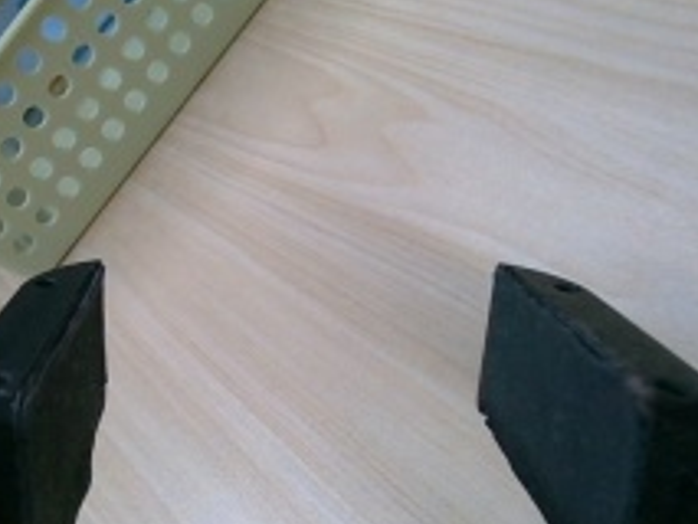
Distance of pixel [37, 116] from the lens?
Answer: 26.8cm
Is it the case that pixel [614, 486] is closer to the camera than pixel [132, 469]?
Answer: yes
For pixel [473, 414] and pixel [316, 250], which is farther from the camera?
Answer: pixel [316, 250]
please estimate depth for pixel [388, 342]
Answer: 21.2cm
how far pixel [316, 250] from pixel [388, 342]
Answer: 4.4cm
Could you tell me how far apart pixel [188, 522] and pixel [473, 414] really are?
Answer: 9.3cm
